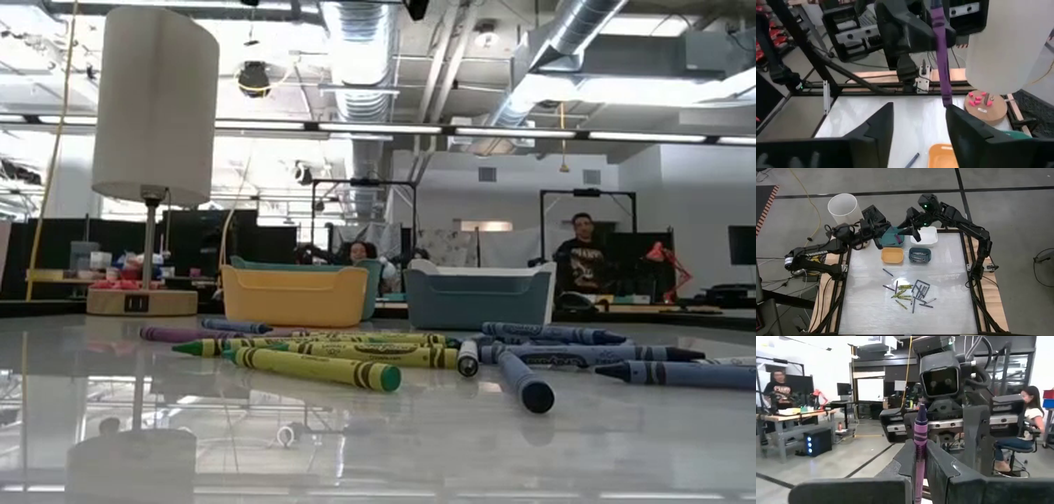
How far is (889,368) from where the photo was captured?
5.008 meters

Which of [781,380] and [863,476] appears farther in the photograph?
[781,380]

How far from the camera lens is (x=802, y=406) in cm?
291.9

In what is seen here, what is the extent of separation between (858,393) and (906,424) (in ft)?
17.570

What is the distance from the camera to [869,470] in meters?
2.479

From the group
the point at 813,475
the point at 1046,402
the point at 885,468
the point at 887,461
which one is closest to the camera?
the point at 885,468

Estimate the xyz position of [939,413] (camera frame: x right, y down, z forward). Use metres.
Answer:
(0.046, -0.011, 0.211)

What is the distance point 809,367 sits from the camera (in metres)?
3.601

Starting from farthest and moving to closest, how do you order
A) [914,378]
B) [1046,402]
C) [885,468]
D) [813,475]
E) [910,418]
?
[914,378] → [1046,402] → [813,475] → [910,418] → [885,468]

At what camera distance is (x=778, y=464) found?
2.543 meters

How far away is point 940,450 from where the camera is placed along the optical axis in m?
0.086

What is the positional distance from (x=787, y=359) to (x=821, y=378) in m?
0.839

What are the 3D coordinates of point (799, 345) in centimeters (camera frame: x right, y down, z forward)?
(-238.1, -168.3, 330.5)

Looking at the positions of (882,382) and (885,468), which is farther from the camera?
(882,382)

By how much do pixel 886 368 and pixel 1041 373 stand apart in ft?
14.117

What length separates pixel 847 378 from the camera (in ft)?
15.700

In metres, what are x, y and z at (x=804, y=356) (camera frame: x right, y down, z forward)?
(-2.347, -1.499, 3.455)

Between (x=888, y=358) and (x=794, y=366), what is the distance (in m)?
2.691

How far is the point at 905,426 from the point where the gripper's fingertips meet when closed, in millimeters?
110

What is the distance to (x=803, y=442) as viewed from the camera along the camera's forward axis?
285.8 centimetres

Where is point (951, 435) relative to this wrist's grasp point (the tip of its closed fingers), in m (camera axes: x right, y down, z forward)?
(0.053, 0.001, 0.102)

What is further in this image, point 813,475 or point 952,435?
point 813,475

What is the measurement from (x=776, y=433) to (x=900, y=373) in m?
3.616

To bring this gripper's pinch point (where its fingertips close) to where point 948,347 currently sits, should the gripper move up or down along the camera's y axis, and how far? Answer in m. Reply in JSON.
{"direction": "up", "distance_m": 0.134}

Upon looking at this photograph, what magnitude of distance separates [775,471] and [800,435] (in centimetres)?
75.3

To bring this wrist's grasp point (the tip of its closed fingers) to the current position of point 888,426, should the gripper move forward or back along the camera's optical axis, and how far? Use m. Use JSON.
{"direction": "forward", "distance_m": 0.119}

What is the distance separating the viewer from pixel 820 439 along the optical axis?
2.902 m
